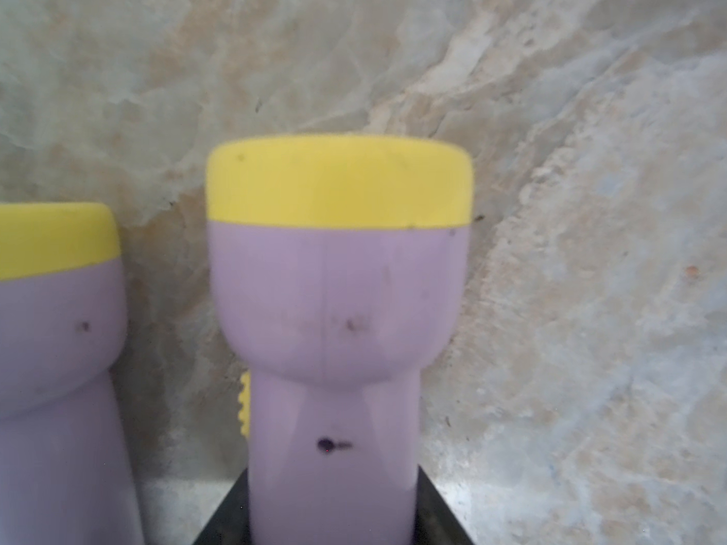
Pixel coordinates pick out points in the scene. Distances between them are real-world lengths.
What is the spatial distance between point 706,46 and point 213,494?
163 mm

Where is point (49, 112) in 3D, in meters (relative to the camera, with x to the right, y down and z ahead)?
(-0.075, -0.036, 0.077)

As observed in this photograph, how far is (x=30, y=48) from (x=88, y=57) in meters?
0.013

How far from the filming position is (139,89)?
78 millimetres

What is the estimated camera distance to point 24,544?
0.191 feet

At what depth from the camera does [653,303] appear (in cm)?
9.7

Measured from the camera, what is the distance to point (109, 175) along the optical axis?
80mm

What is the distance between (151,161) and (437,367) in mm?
88

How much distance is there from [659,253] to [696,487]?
0.217ft

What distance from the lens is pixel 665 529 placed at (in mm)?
108

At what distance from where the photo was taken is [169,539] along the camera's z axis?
3.76 inches

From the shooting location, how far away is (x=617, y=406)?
3.96 inches

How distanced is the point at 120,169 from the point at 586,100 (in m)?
0.113

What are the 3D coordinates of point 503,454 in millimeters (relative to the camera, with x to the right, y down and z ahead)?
(39, 48, 100)

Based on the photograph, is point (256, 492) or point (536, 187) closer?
point (256, 492)

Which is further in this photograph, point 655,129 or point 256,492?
point 655,129

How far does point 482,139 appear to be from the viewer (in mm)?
87

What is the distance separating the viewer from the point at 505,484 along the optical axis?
102 mm

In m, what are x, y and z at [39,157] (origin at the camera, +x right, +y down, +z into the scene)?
(-0.079, -0.026, 0.078)

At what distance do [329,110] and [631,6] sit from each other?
7.1 cm
